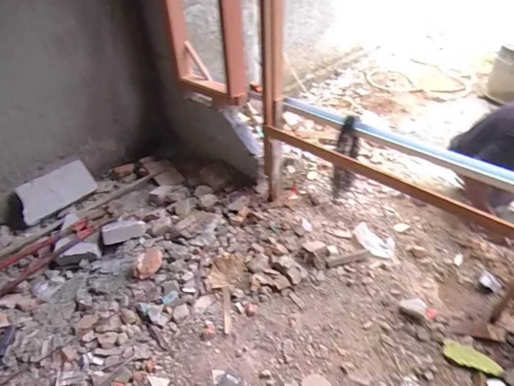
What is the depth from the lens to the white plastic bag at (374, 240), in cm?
174.2
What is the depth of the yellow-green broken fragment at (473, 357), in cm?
126.4
